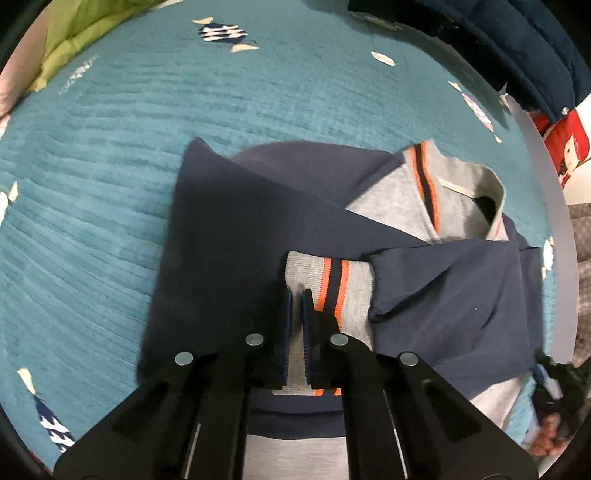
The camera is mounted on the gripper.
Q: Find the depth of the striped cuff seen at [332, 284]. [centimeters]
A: around 13.7 centimetres
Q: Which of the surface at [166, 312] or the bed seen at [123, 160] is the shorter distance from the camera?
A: the surface at [166, 312]
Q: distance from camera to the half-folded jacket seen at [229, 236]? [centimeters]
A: around 13.5 centimetres
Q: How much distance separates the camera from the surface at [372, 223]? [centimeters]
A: around 15.5 centimetres
